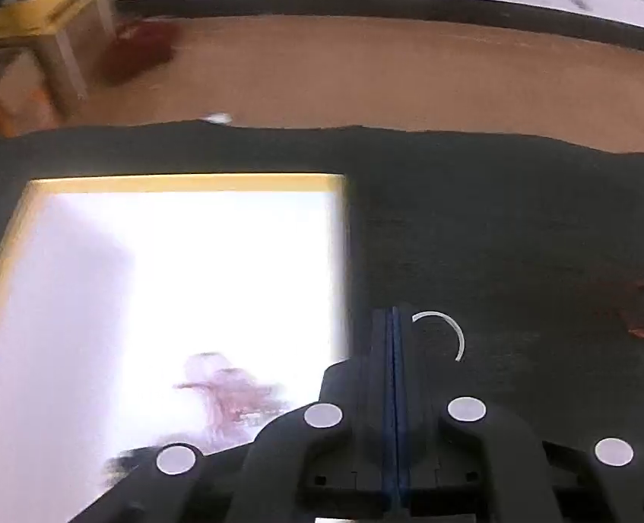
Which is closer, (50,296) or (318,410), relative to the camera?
(318,410)

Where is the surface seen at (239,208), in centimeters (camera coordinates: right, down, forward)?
(-6.0, -3.7, 33.3)

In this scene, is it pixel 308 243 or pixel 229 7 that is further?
pixel 229 7

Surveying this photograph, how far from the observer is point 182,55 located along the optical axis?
4.443 ft

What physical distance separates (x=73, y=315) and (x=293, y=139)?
0.285m

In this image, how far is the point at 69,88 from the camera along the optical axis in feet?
3.777

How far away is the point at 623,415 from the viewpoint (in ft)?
0.998

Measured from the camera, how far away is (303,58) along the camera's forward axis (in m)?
1.315

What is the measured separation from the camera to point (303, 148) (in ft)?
1.555

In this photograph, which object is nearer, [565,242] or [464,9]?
[565,242]

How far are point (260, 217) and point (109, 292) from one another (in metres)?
0.160

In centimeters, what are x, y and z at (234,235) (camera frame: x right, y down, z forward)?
(-6.9, -2.0, 36.3)

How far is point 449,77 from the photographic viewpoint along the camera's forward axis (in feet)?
4.111

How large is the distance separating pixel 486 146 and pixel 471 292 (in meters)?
0.183

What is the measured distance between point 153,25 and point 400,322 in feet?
5.003

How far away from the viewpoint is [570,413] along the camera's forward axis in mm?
312

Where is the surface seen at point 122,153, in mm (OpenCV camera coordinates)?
(-229, -114, 484)

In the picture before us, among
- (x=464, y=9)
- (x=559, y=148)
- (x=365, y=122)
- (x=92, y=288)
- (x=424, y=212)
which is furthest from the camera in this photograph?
(x=464, y=9)

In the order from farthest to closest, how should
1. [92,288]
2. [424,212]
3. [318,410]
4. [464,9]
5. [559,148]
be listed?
[464,9], [559,148], [424,212], [92,288], [318,410]

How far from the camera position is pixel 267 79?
126.1 centimetres

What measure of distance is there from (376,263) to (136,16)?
1.583 m

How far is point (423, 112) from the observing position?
117.6cm

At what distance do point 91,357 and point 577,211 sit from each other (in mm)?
470
